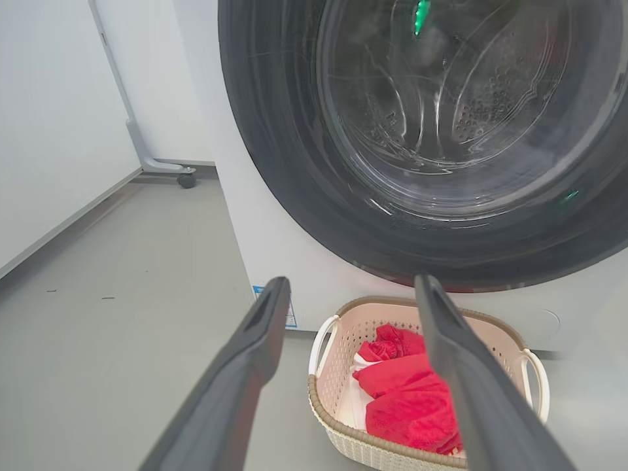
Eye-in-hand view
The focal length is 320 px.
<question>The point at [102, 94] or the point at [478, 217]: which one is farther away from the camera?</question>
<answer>The point at [102, 94]</answer>
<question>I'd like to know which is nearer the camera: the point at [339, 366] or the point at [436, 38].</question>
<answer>The point at [436, 38]</answer>
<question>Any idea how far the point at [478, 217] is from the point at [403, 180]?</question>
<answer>Approximately 10.5 centimeters</answer>
